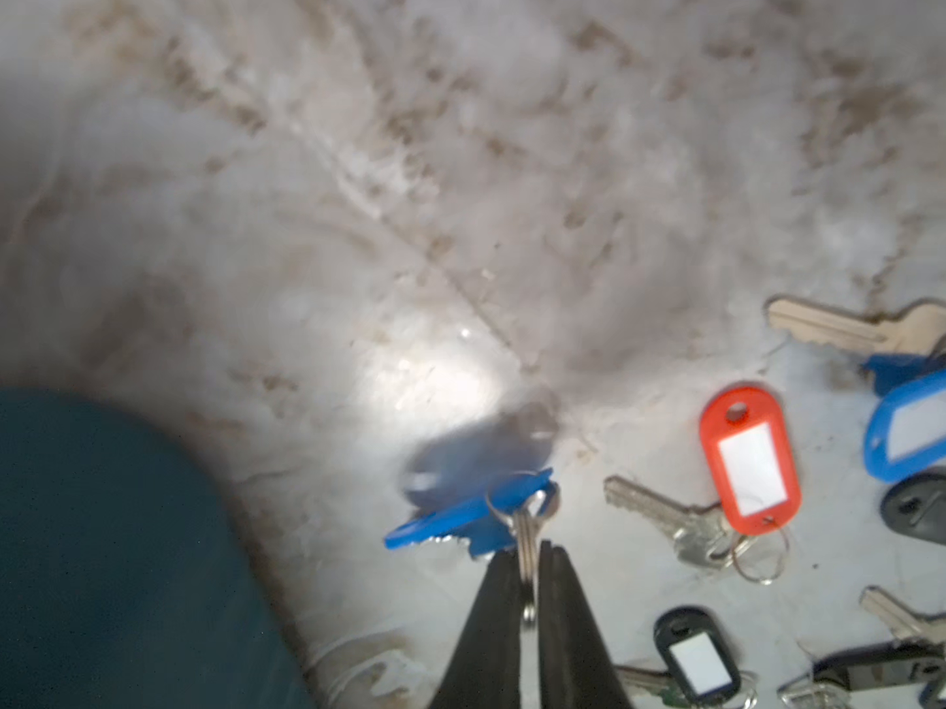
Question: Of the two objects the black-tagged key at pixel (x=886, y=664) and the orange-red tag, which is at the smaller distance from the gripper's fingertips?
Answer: The orange-red tag.

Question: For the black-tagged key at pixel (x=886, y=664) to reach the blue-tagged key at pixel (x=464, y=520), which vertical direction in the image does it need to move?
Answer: Up.

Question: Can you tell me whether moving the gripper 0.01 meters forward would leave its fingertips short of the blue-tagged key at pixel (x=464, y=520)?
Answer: Yes.

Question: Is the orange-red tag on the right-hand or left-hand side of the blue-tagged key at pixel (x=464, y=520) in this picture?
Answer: Right.

